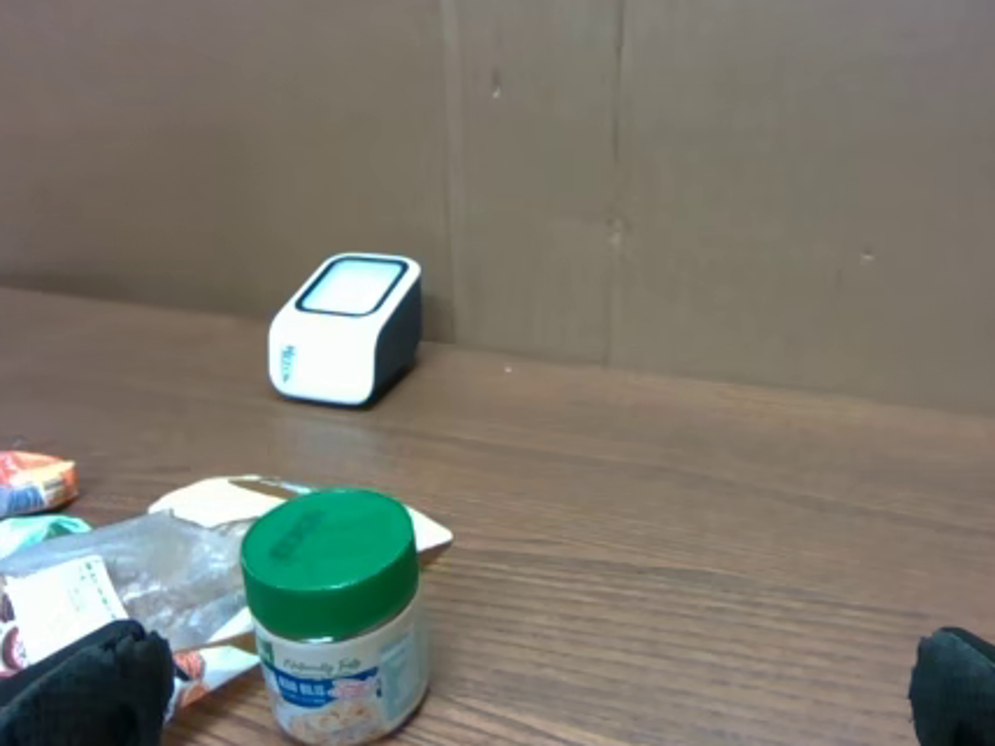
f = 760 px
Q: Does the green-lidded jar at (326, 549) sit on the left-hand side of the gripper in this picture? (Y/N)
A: Y
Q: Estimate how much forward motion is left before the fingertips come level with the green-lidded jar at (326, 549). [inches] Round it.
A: Roughly 6 inches.
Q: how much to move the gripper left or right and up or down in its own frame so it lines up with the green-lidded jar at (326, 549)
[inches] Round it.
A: Left by 3 inches and down by 4 inches.
